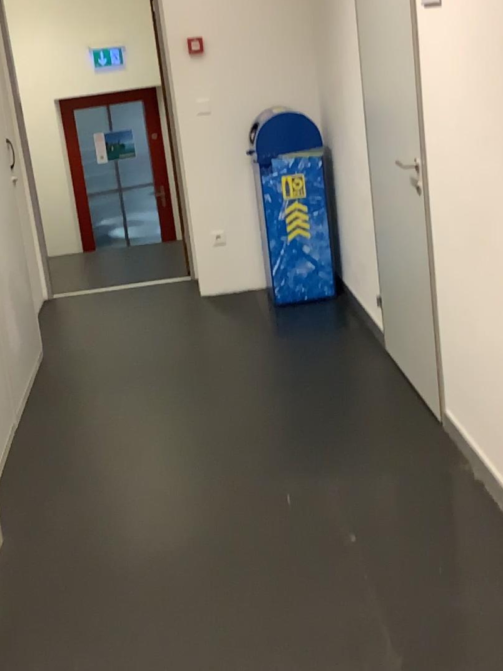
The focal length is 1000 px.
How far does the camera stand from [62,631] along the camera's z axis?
284 centimetres

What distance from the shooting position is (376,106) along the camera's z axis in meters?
4.26

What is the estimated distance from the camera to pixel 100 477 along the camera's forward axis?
148 inches

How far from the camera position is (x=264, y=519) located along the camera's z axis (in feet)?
10.9

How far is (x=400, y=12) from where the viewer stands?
3.56m

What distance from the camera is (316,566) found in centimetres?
303

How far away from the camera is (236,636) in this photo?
2.74 m

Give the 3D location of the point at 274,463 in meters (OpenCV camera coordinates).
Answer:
(0.08, 0.47, 3.75)

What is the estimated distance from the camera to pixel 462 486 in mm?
3412

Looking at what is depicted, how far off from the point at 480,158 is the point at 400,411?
4.93 feet

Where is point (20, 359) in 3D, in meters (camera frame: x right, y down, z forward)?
(-1.07, 0.11, 4.66)

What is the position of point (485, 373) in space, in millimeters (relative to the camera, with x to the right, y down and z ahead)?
(737, 120, 3151)

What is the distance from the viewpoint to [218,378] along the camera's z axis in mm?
4677
